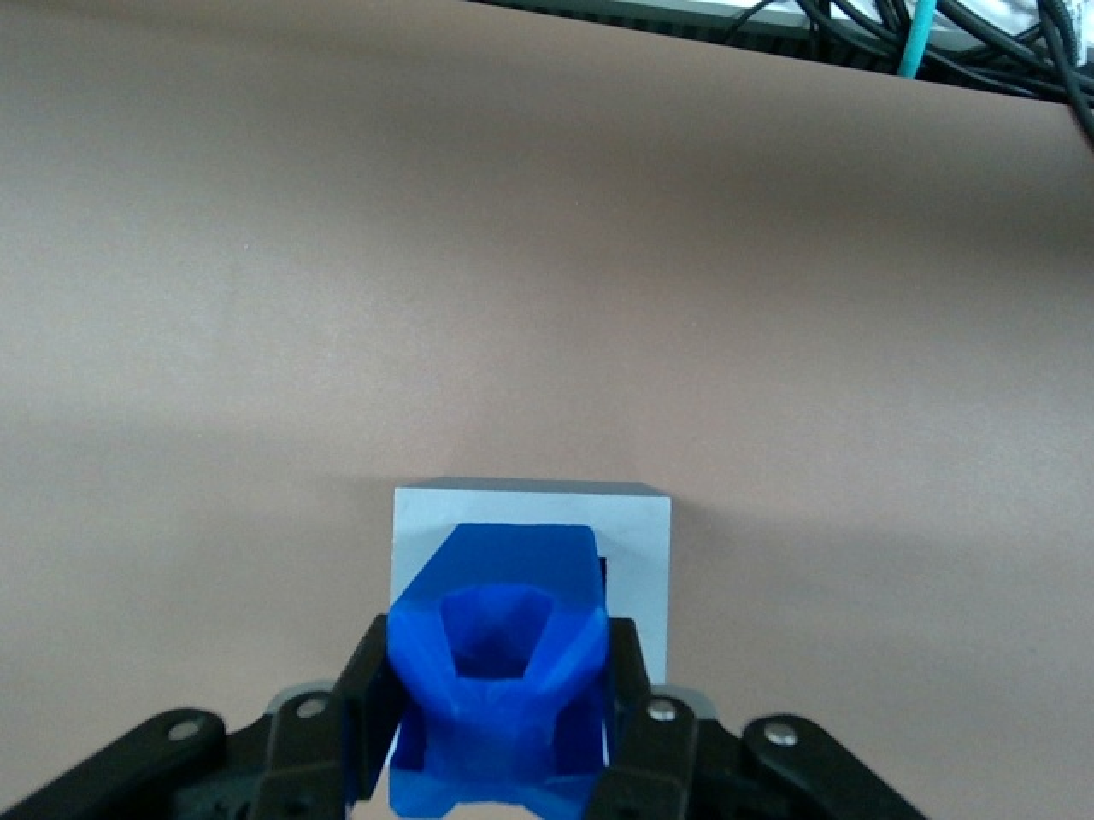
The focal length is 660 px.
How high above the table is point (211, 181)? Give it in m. 0.000
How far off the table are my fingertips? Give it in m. 0.138
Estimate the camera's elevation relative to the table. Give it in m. 0.295
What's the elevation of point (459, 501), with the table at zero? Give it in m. 0.078
